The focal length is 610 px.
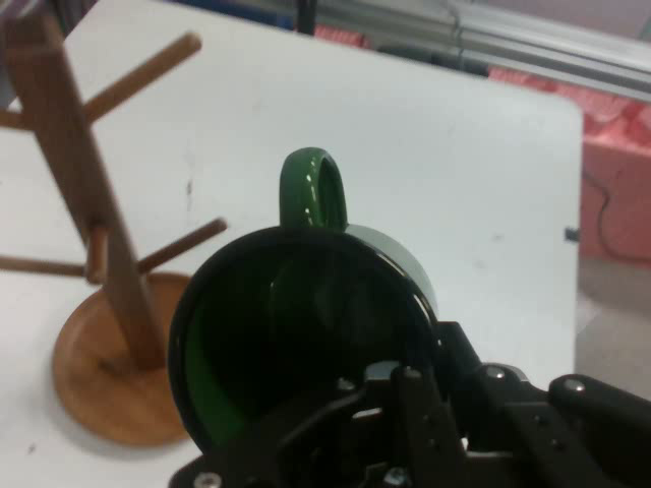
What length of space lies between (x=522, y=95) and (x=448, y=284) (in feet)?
0.968

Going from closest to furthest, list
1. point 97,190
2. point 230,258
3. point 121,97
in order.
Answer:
point 230,258, point 121,97, point 97,190

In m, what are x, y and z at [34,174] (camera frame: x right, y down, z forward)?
(-0.286, -0.068, 0.608)

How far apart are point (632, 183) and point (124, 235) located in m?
1.041

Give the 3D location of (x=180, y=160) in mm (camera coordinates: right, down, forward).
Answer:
(-150, -86, 636)

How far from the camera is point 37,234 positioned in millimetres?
568

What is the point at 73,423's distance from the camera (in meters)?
0.474

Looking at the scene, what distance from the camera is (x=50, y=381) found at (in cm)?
49.1

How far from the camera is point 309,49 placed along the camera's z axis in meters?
0.755

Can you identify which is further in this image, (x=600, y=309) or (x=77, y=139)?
(x=600, y=309)

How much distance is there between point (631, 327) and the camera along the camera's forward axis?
4.500 ft

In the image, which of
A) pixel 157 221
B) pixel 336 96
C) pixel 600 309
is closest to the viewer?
pixel 157 221

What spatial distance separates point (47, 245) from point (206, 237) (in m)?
0.259

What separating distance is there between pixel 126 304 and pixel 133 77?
0.187 metres

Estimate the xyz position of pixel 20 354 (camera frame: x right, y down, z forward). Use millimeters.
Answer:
(-246, 90, 502)

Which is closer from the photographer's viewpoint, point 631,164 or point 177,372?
point 177,372

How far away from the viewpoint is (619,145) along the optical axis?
1084 mm

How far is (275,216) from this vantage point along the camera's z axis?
1.979 feet

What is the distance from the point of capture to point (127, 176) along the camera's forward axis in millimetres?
618

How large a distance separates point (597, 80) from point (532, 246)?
0.454 m

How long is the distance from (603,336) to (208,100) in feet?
3.477

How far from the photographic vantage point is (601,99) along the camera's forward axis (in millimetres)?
1106

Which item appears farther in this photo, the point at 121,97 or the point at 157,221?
the point at 157,221
